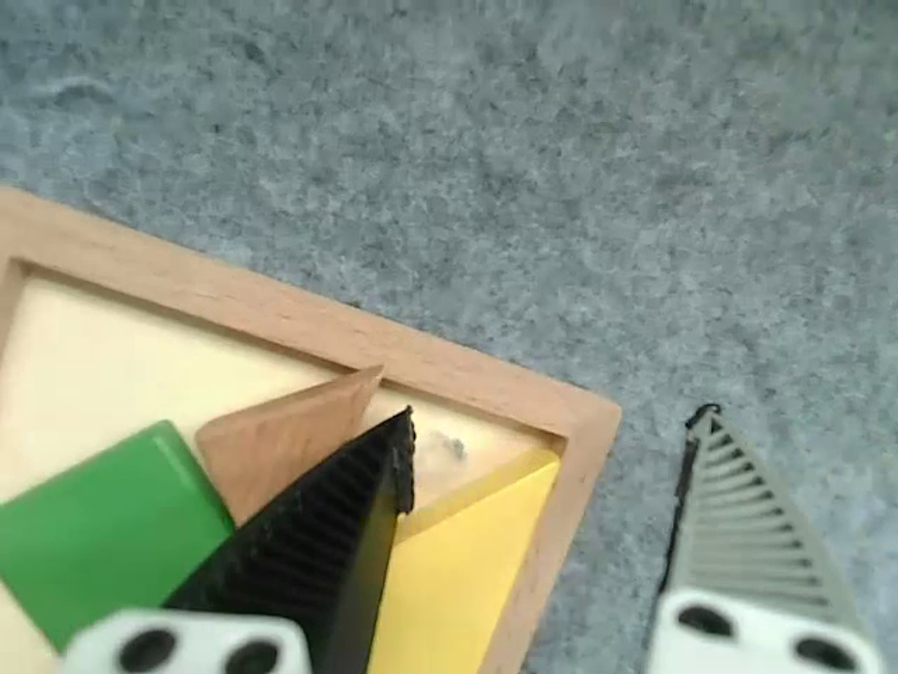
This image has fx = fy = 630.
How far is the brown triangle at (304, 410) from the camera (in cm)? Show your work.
Actual size: about 3.1 cm
Opposite edges: (212, 482), (355, 372)
Apparent size = sqrt((355 - 212)^2 + (482 - 372)^2) = 180 px
Depth = focal length * actual size / apparent size = 630 * 3.1 / 180 = 10.8 cm
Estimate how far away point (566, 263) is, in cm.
13.0
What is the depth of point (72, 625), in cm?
10.8
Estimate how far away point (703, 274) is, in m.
0.138
